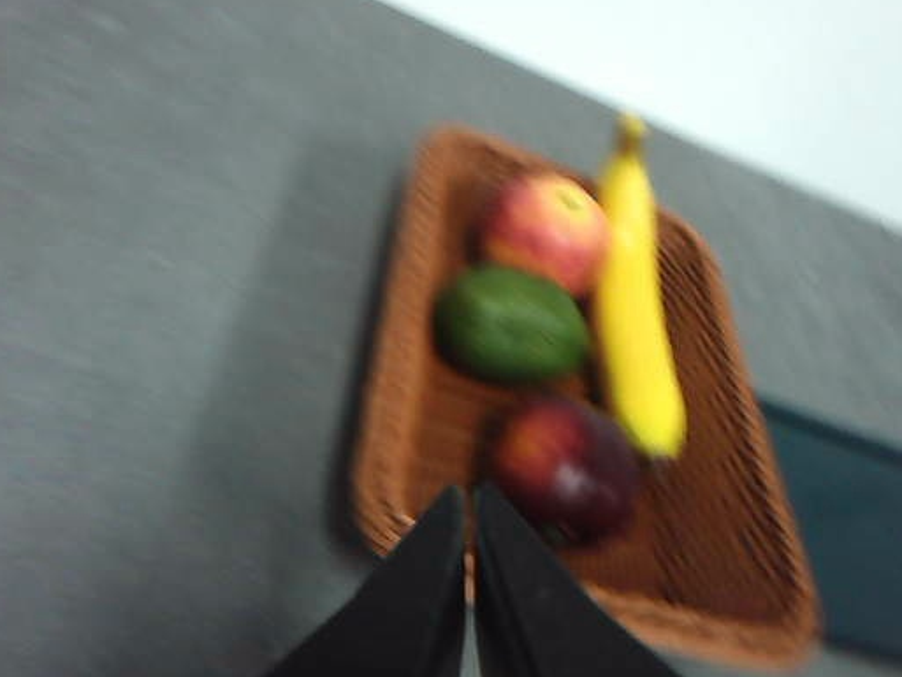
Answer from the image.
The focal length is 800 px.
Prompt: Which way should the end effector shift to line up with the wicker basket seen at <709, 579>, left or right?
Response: right

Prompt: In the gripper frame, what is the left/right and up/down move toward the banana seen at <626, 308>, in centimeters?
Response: 8.3 right, 7.5 down

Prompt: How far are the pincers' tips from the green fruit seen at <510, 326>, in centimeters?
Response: 25.0

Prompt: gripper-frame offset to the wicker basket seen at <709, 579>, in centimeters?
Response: 10.4 right, 16.1 down, 18.5 forward

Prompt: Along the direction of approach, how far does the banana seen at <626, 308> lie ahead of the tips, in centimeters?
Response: 30.1

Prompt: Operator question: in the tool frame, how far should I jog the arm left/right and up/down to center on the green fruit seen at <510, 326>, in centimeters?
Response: 1.8 right, 6.3 down

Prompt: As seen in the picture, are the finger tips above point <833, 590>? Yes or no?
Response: yes

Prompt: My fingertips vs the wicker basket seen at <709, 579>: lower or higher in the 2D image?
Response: higher

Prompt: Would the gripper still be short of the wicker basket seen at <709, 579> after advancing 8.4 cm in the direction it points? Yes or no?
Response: yes

